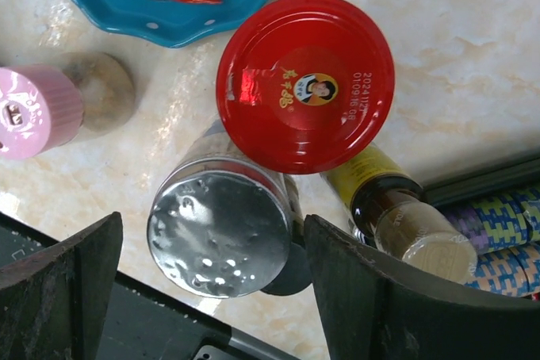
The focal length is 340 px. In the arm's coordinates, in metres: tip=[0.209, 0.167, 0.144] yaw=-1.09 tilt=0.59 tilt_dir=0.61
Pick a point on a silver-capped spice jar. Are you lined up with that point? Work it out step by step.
Silver-capped spice jar: pixel (220, 217)
Spot straight below the gripper: (212, 219)
Error right in the image ≈ 0.005 m
Error up in the image ≈ 0.009 m
Image right, in the arm's axes = (cos(yaw), sin(yaw)) = (cos(-1.09), sin(-1.09)) = (0.462, -0.887)
Image up, in the arm's axes = (-sin(yaw), cos(yaw)) = (0.887, 0.462)
Move = error right × image right + error up × image up = 0.005 × (0.462, -0.887) + 0.009 × (0.887, 0.462) = (0.010, 0.000) m
Target = tip + move = (0.209, 0.167) + (0.010, 0.000) = (0.219, 0.167) m
Distance to move = √(0.010² + 0.000²) = 0.010 m
Lined up (within 0.02 m)? 0.010 < 0.02, so yes
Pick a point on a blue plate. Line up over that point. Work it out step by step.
Blue plate: pixel (168, 22)
Spot straight below the gripper: (212, 219)
Error right in the image ≈ -0.042 m
Error up in the image ≈ 0.094 m
Image right, in the arm's axes = (cos(yaw), sin(yaw)) = (cos(-1.09), sin(-1.09)) = (0.462, -0.887)
Image up, in the arm's axes = (-sin(yaw), cos(yaw)) = (0.887, 0.462)
Move = error right × image right + error up × image up = -0.042 × (0.462, -0.887) + 0.094 × (0.887, 0.462) = (0.064, 0.081) m
Target = tip + move = (0.209, 0.167) + (0.064, 0.081) = (0.273, 0.248) m
Distance to move = √(0.064² + 0.081²) = 0.103 m
Lined up before the move (within 0.02 m)? 0.103 ≥ 0.02, so no
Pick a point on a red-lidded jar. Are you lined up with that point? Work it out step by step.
Red-lidded jar: pixel (306, 72)
Spot straight below the gripper: (212, 219)
Error right in the image ≈ 0.035 m
Error up in the image ≈ 0.061 m
Image right, in the arm's axes = (cos(yaw), sin(yaw)) = (cos(-1.09), sin(-1.09)) = (0.462, -0.887)
Image up, in the arm's axes = (-sin(yaw), cos(yaw)) = (0.887, 0.462)
Move = error right × image right + error up × image up = 0.035 × (0.462, -0.887) + 0.061 × (0.887, 0.462) = (0.070, -0.003) m
Target = tip + move = (0.209, 0.167) + (0.070, -0.003) = (0.279, 0.164) m
Distance to move = √(0.070² + (-0.003)²) = 0.070 m
Lined up (within 0.02 m)? 0.070 ≥ 0.02, so no
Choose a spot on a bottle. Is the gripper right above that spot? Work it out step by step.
Bottle: pixel (37, 105)
Spot straight below the gripper: (212, 219)
Error right in the image ≈ -0.088 m
Error up in the image ≈ 0.045 m
Image right, in the arm's axes = (cos(yaw), sin(yaw)) = (cos(-1.09), sin(-1.09)) = (0.462, -0.887)
Image up, in the arm's axes = (-sin(yaw), cos(yaw)) = (0.887, 0.462)
Move = error right × image right + error up × image up = -0.088 × (0.462, -0.887) + 0.045 × (0.887, 0.462) = (-0.001, 0.099) m
Target = tip + move = (0.209, 0.167) + (-0.001, 0.099) = (0.208, 0.266) m
Distance to move = √((-0.001)² + 0.099²) = 0.099 m
Lined up (within 0.02 m)? 0.099 ≥ 0.02, so no
